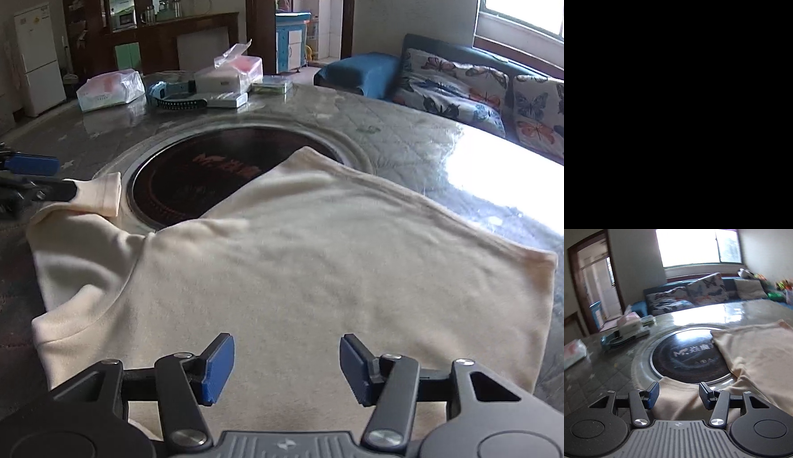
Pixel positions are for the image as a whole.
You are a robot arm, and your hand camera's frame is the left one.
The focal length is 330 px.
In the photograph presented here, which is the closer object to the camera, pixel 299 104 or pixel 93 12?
pixel 299 104

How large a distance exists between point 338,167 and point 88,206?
24.5 centimetres

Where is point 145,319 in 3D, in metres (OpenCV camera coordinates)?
(-0.084, 0.054, 0.185)

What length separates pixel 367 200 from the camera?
29.1cm

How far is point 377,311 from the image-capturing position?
0.20m

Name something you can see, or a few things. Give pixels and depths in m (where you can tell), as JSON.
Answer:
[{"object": "cream sweatshirt", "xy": [286, 263], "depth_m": 0.231}, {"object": "table", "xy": [511, 165], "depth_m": 0.378}, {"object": "dark band", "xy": [179, 105]}, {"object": "collar", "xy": [71, 322], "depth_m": 0.178}]

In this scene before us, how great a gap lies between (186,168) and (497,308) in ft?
1.08

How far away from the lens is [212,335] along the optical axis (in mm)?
180

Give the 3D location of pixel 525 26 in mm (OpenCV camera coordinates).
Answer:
(1740, -1541, 1582)

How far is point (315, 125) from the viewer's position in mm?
444

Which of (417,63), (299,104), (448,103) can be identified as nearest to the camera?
(299,104)

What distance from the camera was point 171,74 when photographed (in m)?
0.77

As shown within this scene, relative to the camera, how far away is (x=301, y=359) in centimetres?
17.0

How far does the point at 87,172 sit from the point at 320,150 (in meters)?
0.29

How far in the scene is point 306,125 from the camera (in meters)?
0.44

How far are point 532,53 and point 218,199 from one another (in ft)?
8.62

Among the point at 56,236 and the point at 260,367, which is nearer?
the point at 260,367

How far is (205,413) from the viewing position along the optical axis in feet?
0.46
